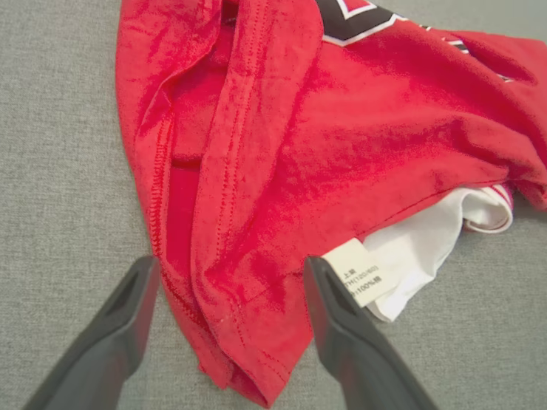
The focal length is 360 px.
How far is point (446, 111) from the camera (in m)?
0.185
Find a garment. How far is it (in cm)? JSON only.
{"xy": [314, 112], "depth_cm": 18.8}
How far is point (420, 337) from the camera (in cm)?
19.3
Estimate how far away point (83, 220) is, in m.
0.176
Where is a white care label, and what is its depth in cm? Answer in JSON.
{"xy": [350, 260], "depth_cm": 15.9}
